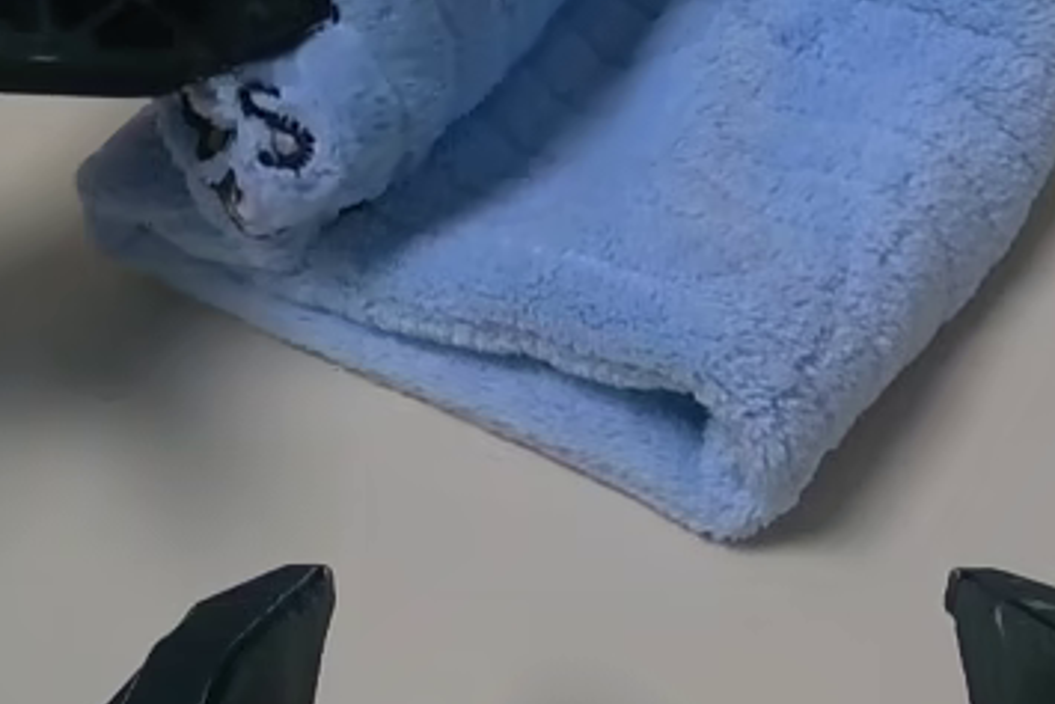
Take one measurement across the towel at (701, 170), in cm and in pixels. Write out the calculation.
True size ≈ 13.3 cm
Endpoints: (220, 79), (1018, 230)
Size in the image = √((1018 − 220)² + (230 − 79)²) = 812 px
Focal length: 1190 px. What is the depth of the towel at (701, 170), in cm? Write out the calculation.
Distance from the camera = focal length × true size / size in the image = 1190 × 13.3 / 812 = 19.5 cm
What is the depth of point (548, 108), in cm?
22.6
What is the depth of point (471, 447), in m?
0.212
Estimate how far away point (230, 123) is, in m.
0.196
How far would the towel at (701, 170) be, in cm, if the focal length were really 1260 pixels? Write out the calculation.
Distance from the camera = focal length × true size / size in the image = 1260 × 13.3 / 812 = 20.6 cm
